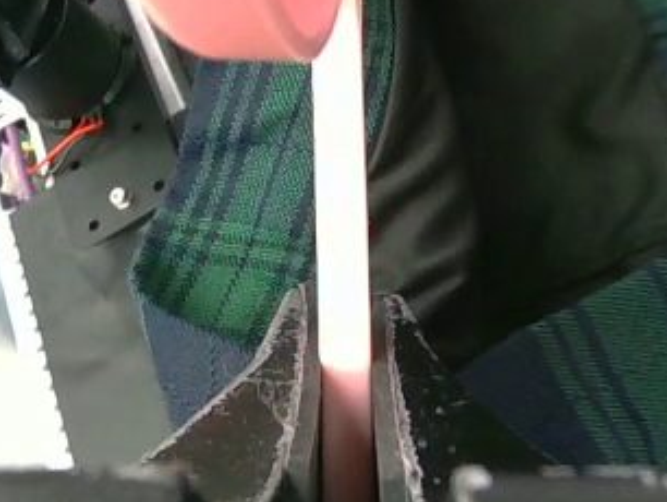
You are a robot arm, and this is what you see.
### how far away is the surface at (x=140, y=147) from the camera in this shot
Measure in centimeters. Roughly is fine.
Roughly 45 centimeters from the viewpoint.

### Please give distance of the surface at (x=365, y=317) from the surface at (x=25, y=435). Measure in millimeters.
Just about 356 millimeters.

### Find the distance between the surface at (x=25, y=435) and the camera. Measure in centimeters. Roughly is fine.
The camera is 42 centimeters from the surface at (x=25, y=435).

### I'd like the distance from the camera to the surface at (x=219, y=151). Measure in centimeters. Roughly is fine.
Somewhere near 20 centimeters.

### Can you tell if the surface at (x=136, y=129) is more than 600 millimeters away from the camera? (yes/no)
No

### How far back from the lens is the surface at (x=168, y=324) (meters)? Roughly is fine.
It's roughly 0.18 meters from the lens.

